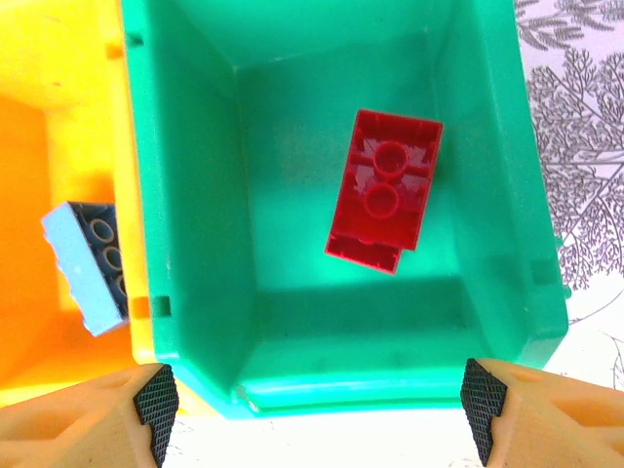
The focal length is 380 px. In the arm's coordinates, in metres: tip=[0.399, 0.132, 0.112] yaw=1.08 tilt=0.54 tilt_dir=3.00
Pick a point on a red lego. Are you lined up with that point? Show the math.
Red lego: at (393, 150)
Going straight down, the gripper lands at: (356, 318)
Offset right in the image ≈ 0.020 m
Offset up in the image ≈ 0.069 m
Image right, in the arm's axes = (cos(yaw), sin(yaw)) = (cos(1.08), sin(1.08)) = (0.471, 0.882)
Image up, in the arm's axes = (-sin(yaw), cos(yaw)) = (-0.882, 0.471)
Move = offset right × image right + offset up × image up = 0.020 × (0.471, 0.882) + 0.069 × (-0.882, 0.471) = (-0.051, 0.050) m
New position = tip + move = (0.399, 0.132) + (-0.051, 0.050) = (0.348, 0.182) m
Distance to move = √((-0.051)² + 0.050²) = 0.071 m
Lined up (within 0.02 m)? 0.071 ≥ 0.02, so no
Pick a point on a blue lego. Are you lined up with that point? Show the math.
Blue lego: at (81, 229)
Going straight down, the gripper lands at: (356, 318)
Offset right in the image ≈ -0.125 m
Offset up in the image ≈ 0.044 m
Image right, in the arm's axes = (cos(yaw), sin(yaw)) = (cos(1.08), sin(1.08)) = (0.471, 0.882)
Image up, in the arm's axes = (-sin(yaw), cos(yaw)) = (-0.882, 0.471)
Move = offset right × image right + offset up × image up = -0.125 × (0.471, 0.882) + 0.044 × (-0.882, 0.471) = (-0.098, -0.090) m
New position = tip + move = (0.399, 0.132) + (-0.098, -0.090) = (0.301, 0.042) m
Distance to move = √((-0.098)² + (-0.090)²) = 0.133 m
Lined up (within 0.02 m)? 0.133 ≥ 0.02, so no
